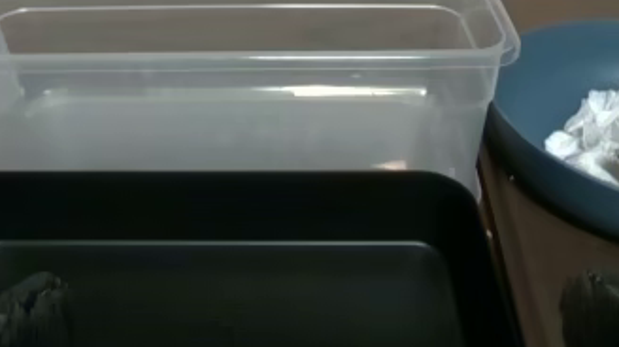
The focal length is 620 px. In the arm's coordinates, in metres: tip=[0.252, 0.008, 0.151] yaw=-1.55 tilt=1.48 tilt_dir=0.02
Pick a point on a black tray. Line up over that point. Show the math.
Black tray: at (291, 300)
Going straight down, the gripper lands: below the image
Offset right in the image ≈ -0.008 m
Offset up in the image ≈ 0.131 m
Image right, in the arm's axes = (cos(yaw), sin(yaw)) = (cos(-1.55), sin(-1.55)) = (0.021, -1.000)
Image up, in the arm's axes = (-sin(yaw), cos(yaw)) = (1.000, 0.021)
Move = offset right × image right + offset up × image up = -0.008 × (0.021, -1.000) + 0.131 × (1.000, 0.021) = (0.131, 0.011) m
Goal = tip + move = (0.252, 0.008) + (0.131, 0.011) = (0.383, 0.019) m
Distance to move = √(0.131² + 0.011²) = 0.131 m
Already lined up (within 0.02 m)? 0.131 ≥ 0.02, so no
